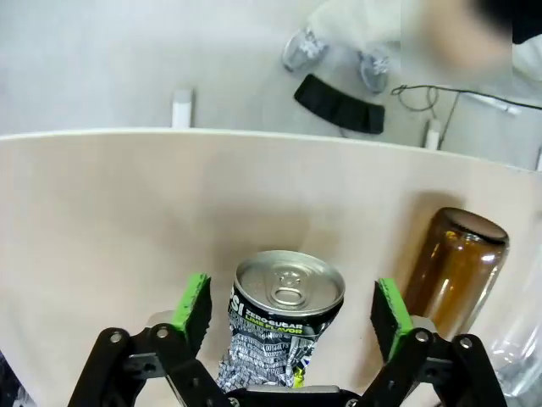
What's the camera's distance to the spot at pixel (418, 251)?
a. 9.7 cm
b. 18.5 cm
b.
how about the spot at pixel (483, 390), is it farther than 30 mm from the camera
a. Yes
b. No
a.
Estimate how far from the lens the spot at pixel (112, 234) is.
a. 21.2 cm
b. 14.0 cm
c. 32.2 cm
b.
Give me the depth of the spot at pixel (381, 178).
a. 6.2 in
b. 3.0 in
a.
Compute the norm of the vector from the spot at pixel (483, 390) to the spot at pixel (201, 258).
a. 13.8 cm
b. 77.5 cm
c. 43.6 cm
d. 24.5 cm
a.
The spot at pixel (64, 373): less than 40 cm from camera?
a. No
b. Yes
b.
